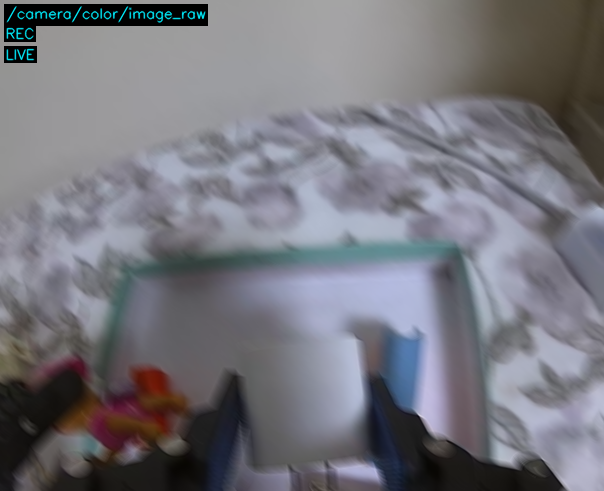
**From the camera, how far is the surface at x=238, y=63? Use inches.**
12.6 in

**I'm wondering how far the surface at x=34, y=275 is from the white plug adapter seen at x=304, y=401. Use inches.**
14.1 in

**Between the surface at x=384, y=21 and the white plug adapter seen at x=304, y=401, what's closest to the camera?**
the white plug adapter seen at x=304, y=401

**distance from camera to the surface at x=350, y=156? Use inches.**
11.4 in

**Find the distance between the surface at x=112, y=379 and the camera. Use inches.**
7.3 in

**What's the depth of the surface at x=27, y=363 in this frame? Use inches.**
9.0 in

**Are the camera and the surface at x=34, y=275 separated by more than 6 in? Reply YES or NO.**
YES

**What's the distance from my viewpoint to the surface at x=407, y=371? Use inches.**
5.4 in

